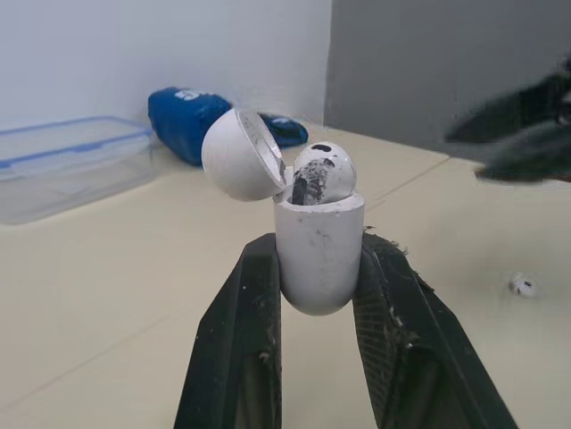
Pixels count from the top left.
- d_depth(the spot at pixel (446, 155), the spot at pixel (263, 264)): 0.594 m
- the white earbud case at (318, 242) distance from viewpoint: 0.073 m
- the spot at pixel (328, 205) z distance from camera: 0.073 m
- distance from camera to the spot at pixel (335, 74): 0.911 m
